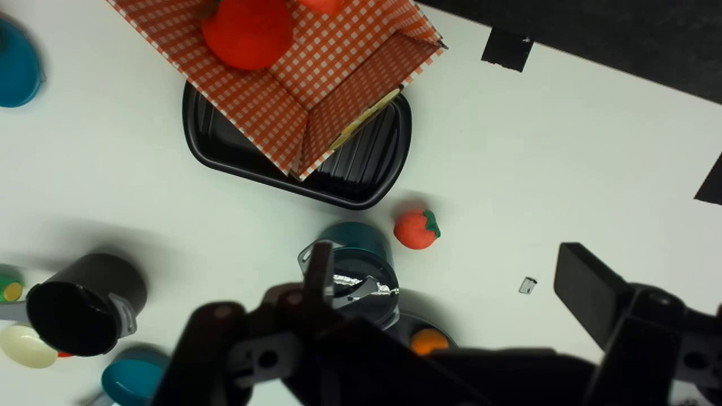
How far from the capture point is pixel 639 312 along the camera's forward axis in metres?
0.106

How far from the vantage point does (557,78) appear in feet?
1.552

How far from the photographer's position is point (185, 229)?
55.9 centimetres

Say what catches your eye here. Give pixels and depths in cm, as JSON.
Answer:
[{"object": "lid", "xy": [366, 281], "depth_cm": 47.8}]

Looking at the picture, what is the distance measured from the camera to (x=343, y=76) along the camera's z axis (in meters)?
0.443

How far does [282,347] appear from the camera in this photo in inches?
4.51

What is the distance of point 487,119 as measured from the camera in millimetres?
492

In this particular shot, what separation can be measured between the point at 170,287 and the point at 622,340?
24.24 inches

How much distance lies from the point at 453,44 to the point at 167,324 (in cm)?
56.1

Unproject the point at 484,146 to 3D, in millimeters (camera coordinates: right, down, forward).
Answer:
(148, -71, 506)

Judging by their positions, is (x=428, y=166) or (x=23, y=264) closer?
(x=428, y=166)

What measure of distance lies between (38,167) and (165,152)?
0.166m

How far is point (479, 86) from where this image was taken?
0.478 m

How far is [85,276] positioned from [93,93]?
0.225 m

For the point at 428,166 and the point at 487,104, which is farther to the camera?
the point at 428,166

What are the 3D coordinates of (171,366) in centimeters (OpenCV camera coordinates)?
(-4.2, 3.6, 9.0)

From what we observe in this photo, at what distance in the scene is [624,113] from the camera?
1.599 feet

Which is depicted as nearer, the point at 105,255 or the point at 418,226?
the point at 418,226
